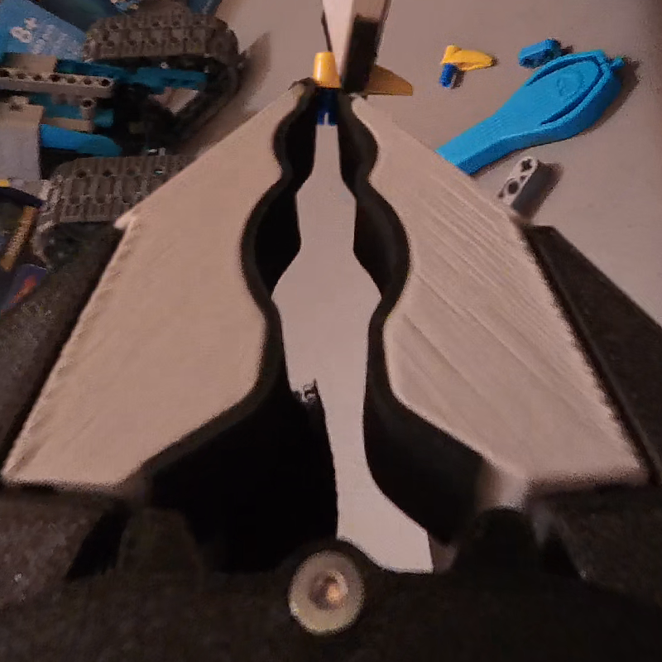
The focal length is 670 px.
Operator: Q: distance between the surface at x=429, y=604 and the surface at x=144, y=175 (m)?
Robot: distance from the surface at x=429, y=604 to the surface at x=144, y=175 is roughly 0.29 metres
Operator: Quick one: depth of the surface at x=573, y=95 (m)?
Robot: Measured from the camera, the surface at x=573, y=95 is 0.19 metres away.
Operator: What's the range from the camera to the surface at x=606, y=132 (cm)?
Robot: The surface at x=606, y=132 is at a depth of 19 centimetres.
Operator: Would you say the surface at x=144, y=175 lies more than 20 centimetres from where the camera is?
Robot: Yes
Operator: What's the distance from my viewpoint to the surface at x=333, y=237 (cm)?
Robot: The distance between the lens and the surface at x=333, y=237 is 28 centimetres.
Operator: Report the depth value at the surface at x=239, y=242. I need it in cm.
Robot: The range from the camera to the surface at x=239, y=242 is 9 centimetres.
